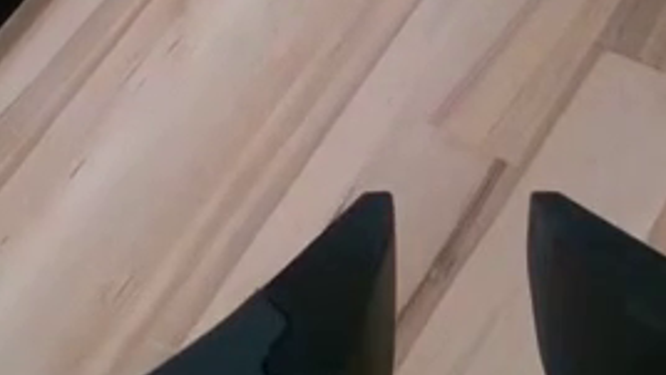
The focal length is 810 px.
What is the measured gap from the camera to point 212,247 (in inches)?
11.37

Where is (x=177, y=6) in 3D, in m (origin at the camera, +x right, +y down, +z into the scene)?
(-0.065, -0.077, 0.341)

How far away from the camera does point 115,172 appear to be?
0.316 m

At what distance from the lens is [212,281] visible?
0.283 m

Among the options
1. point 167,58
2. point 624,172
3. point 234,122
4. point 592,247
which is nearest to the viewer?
point 592,247

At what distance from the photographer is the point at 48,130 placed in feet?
1.109

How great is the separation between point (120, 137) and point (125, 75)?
0.029 m

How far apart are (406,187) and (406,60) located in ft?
0.163

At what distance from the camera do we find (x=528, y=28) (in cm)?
27.6

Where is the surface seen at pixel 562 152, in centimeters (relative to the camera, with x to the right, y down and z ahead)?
(7.4, -1.1, 25.4)

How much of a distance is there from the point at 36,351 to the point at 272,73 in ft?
0.424

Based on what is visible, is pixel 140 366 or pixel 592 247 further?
pixel 140 366

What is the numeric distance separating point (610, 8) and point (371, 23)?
8.8 centimetres

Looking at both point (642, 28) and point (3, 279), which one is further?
point (3, 279)

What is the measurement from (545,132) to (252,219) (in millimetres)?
105

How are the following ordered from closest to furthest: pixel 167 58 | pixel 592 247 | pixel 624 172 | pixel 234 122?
pixel 592 247 → pixel 624 172 → pixel 234 122 → pixel 167 58

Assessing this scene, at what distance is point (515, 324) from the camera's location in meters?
0.240

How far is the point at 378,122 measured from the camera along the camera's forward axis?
11.17 inches

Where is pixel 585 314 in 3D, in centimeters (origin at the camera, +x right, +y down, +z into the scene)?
(2.6, 1.3, 8.3)

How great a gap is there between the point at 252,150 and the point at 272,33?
0.051 metres

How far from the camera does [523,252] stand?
0.248m

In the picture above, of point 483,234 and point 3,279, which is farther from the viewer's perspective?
point 3,279

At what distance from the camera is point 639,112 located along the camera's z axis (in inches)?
9.84
